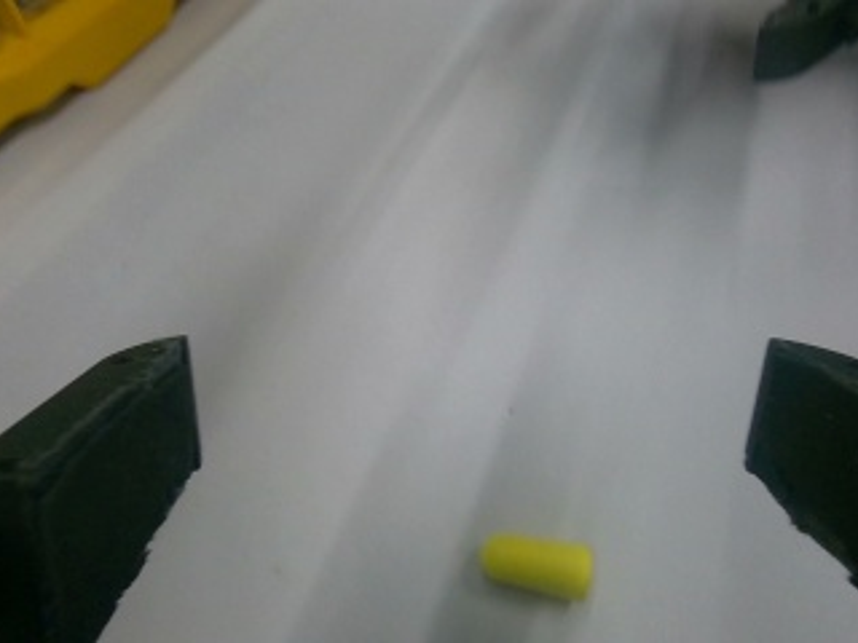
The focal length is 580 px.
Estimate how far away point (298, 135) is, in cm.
21.8
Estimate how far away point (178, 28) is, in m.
0.249
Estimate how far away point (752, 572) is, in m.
0.145
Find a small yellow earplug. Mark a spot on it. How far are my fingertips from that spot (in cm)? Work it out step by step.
Where the fingertips would meet: pixel (470, 360), depth ≈ 11.4 cm
Small yellow earplug: pixel (537, 566), depth ≈ 13.1 cm
Ahead = object depth - fingertip depth = 13.1 - 11.4 = 1.7 cm
Right of the fingertips ≈ 1.7 cm
Down from the fingertips ≈ 4.8 cm
Straight-line distance = sqrt(ahead^2 + right^2 + down^2) = sqrt(1.7^2 + 1.7^2 + 4.8^2) = 5.4 cm
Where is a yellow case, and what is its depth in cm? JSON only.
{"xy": [60, 46], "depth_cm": 20.2}
